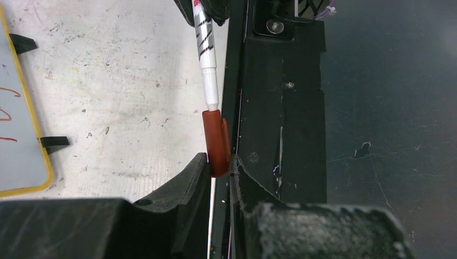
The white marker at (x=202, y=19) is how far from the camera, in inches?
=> ~5.0 in
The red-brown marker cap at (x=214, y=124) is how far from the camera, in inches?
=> ~5.4 in
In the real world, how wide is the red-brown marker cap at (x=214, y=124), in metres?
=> ~0.014 m
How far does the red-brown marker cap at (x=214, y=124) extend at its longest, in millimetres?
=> ~39 mm
